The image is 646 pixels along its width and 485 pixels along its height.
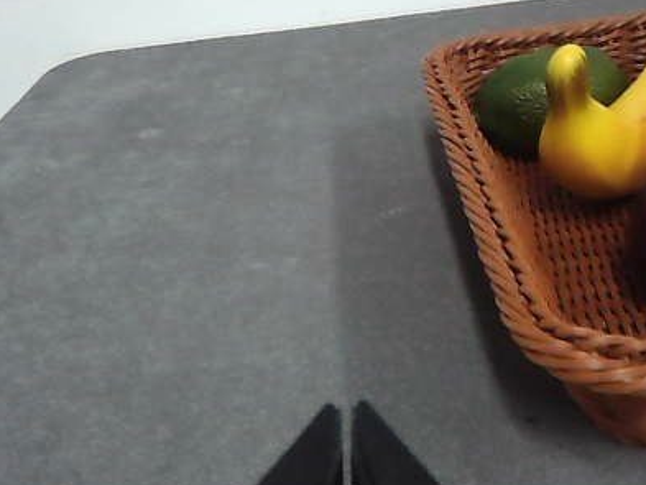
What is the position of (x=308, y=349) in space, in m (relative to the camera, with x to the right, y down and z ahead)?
(-0.006, 0.046, 0.319)

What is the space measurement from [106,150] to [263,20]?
25.6 centimetres

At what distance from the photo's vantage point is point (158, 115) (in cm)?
57.3

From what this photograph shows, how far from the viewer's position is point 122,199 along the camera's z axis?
45.8cm

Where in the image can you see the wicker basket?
(582, 327)

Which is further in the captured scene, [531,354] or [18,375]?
[18,375]

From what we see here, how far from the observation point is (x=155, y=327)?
0.346 metres

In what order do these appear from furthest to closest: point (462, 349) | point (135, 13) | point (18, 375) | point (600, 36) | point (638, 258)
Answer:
point (135, 13), point (600, 36), point (18, 375), point (462, 349), point (638, 258)

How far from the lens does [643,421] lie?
9.19 inches

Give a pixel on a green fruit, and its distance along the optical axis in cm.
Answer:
(525, 97), 38.7 cm

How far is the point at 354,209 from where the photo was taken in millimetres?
414

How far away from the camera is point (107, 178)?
0.486 m

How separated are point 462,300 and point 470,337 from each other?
0.026 m

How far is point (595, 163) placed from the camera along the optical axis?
1.055ft

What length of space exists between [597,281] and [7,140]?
440mm

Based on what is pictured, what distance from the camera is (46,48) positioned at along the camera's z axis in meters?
0.720

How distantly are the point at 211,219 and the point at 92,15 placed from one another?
0.375 metres

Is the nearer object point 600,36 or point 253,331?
point 253,331

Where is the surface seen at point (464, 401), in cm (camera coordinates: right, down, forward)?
(5.4, 6.1, 28.1)

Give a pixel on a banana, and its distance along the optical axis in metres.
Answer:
(640, 97), 0.356 metres
